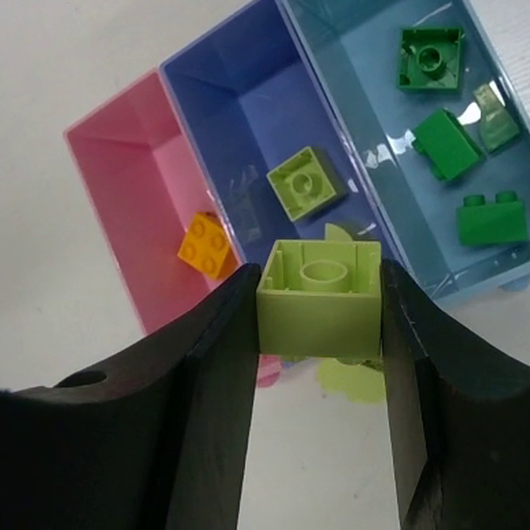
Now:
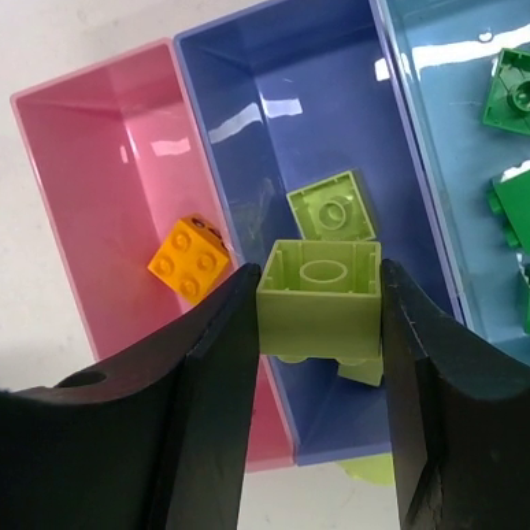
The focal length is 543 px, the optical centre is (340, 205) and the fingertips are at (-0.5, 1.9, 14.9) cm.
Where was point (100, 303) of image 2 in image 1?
[144, 289]
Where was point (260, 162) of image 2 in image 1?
[247, 154]
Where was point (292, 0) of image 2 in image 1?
[233, 24]
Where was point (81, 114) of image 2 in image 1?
[119, 144]
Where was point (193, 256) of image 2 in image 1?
[208, 240]
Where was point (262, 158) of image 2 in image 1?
[247, 152]
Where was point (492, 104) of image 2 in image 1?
[405, 72]
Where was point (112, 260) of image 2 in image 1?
[151, 253]
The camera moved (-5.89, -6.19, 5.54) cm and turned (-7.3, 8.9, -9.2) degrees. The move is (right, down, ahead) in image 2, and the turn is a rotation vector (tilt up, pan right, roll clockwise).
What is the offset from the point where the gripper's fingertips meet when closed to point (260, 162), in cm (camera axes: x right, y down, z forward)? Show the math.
Same point in image 1: (247, 154)
Lens distortion: small
Corrected for the turn = (247, 154) rotated by (7.3, -8.9, 9.2) degrees = (170, 57)
Parallax in y = 57 − 162 = -105 px
Pixels from centre = 57 − 205 = -148 px
Depth = (focal length × move down − pixels from centre × move ahead) / parallax = (543 × (-6.19) − (-148) × 5.54) / (-105) = (-3361.17 − (-819.92)) / (-105) = -2541.25 / (-105) = 24.2 cm
Right of the camera = (x − centre x) × depth / focal length = (260 − 340) × 24.2 / 543 = -3.6 cm
Down from the camera = (y − centre y) × depth / focal length = (162 − 205) × 24.2 / 543 = -1.9 cm
From the fingertips = (right, down, depth) − fingertips = (-3.6, -1.9, 24.2) − (-0.5, 1.9, 14.9) = (-3.1, -3.8, 9.3) cm
If I closed now, would that point be between the fingertips? no
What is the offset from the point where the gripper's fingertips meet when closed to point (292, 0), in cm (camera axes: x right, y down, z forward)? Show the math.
Same point in image 1: (233, 24)
Lens distortion: small
Corrected for the turn = (233, 24) rotated by (7.3, -8.9, 9.2) degrees = (173, -90)
Parallax in x = 173 − 292 = -119 px
Pixels from centre = 173 − 340 = -167 px
Depth = (focal length × move right − pixels from centre × move ahead) / parallax = (543 × (-5.89) − (-167) × 5.54) / (-119) = (-3198.27 − (-925.18)) / (-119) = -2273.09 / (-119) = 19.1 cm
Right of the camera = (x − centre x) × depth / focal length = (292 − 340) × 19.1 / 543 = -1.7 cm
Down from the camera = (y − centre y) × depth / focal length = (0 − 205) × 19.1 / 543 = -7.2 cm
From the fingertips = (right, down, depth) − fingertips = (-1.7, -7.2, 19.1) − (-0.5, 1.9, 14.9) = (-1.2, -9.1, 4.2) cm
If I closed now, would that point be between the fingertips? no
